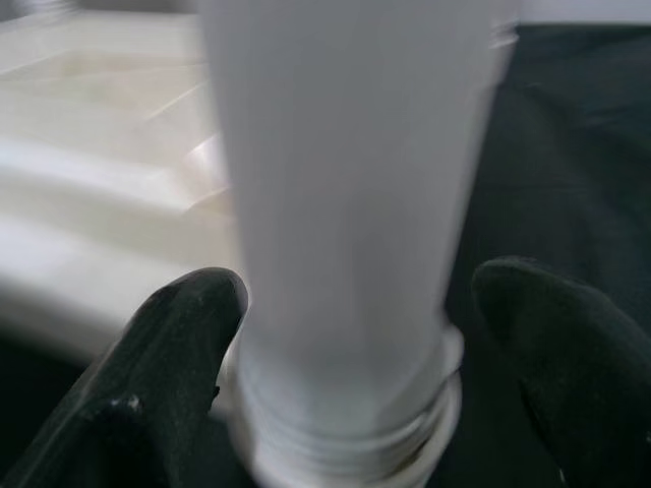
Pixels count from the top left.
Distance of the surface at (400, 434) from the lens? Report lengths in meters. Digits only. 0.091
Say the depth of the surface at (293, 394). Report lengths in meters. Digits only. 0.092
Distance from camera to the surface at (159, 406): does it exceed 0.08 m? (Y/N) N
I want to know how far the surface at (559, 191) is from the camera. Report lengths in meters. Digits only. 0.193
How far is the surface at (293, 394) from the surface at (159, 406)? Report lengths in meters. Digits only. 0.037
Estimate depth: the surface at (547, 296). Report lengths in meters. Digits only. 0.074
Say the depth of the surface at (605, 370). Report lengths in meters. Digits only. 0.062
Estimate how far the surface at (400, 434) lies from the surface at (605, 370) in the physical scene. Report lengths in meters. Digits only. 0.045
